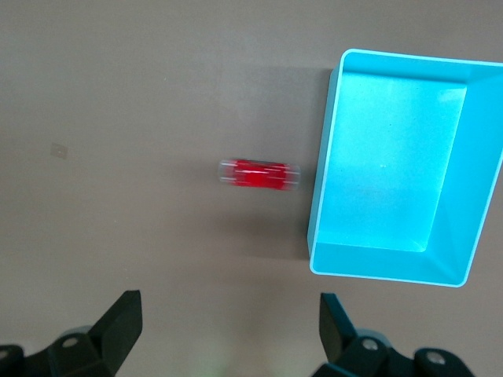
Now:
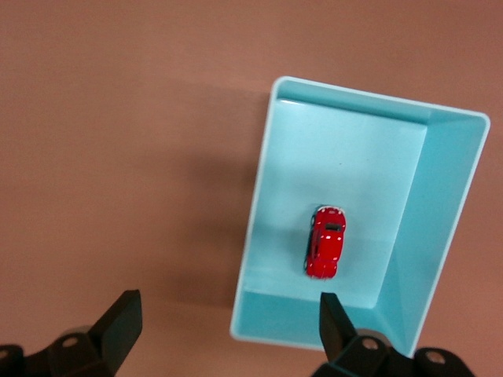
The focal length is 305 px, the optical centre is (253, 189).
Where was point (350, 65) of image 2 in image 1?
[396, 38]
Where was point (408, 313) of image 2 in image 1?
[459, 247]
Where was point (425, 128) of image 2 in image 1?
[465, 86]
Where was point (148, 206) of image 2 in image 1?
[229, 174]
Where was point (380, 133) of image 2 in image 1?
[424, 96]
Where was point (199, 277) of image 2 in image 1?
[273, 232]
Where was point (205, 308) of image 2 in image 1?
[279, 259]
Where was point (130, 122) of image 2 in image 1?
[211, 103]
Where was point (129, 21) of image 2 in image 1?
[207, 19]
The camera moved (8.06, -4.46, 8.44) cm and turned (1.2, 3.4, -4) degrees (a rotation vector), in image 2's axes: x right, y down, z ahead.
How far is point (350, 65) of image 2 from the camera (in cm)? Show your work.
In image 1: (396, 38)
Lens distortion: small
Without the rotation = (396, 38) rotated by (-1.2, -3.4, 4) degrees = (383, 59)
Disparity in x = 383 - 350 = 33 px
Pixels from centre = 383 - 253 = 130 px
Depth = (focal length × move right - pixels from centre × move ahead) / disparity = (305 × 8.06 - 130 × 8.44) / 33 = (2458.3 - 1097.2) / 33 = 1361.1 / 33 = 41.2 cm
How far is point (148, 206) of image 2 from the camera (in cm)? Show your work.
In image 1: (229, 174)
Lens distortion: small
Without the rotation = (229, 174) rotated by (-1.2, -3.4, 4) degrees = (212, 178)
Disparity in x = 212 - 148 = 64 px
Pixels from centre = 212 - 253 = -41 px
Depth = (focal length × move right - pixels from centre × move ahead) / disparity = (305 × 8.06 - (-41) × 8.44) / 64 = (2458.3 - (-346.04)) / 64 = 2804.34 / 64 = 43.8 cm
